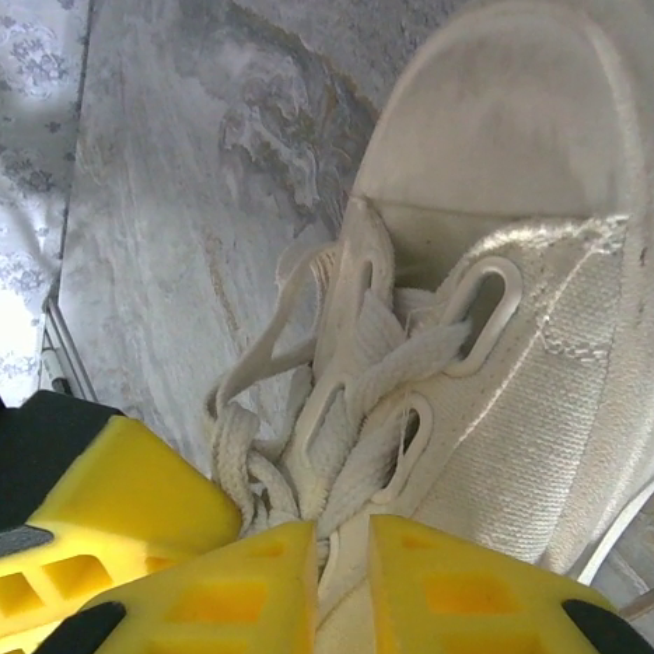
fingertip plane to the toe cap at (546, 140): 2.8 cm
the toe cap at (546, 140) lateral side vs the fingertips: Right
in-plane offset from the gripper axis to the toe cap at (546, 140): Right by 3.5 cm and up by 6.3 cm
